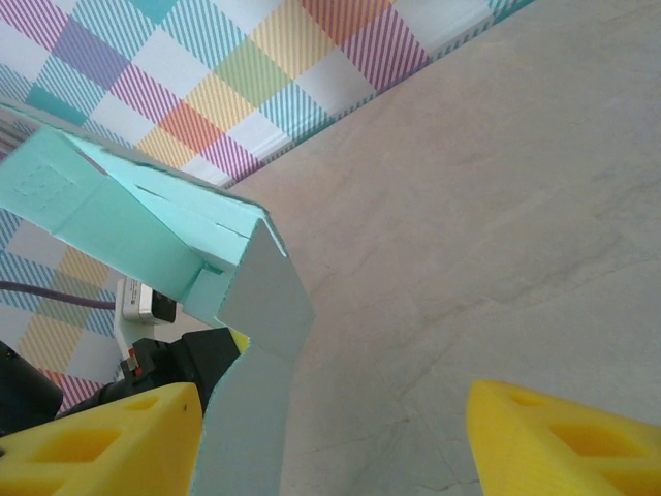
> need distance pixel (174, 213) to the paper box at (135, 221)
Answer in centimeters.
roughly 2.9 centimeters
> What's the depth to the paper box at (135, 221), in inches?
About 8.5 inches.
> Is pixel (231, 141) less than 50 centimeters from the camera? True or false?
False.
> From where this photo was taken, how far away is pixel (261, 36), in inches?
The depth is 21.4 inches.
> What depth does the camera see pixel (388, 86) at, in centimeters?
Around 58.0 centimeters.
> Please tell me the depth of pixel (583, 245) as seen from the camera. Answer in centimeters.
I'd say 28.6 centimeters.
